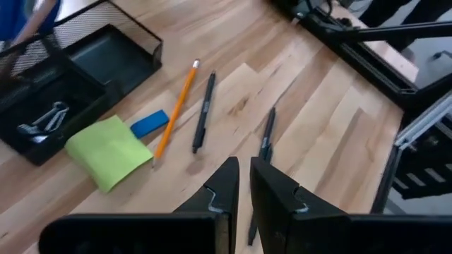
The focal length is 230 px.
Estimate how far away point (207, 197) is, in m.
0.066
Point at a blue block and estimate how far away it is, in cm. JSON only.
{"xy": [150, 123], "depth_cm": 30.4}
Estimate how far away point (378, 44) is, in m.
0.570
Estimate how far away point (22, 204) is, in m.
0.233
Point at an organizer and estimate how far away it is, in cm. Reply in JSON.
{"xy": [110, 61], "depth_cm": 32.9}
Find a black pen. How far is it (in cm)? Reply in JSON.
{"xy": [200, 133], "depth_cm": 32.0}
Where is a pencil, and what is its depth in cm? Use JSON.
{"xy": [160, 148], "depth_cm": 29.7}
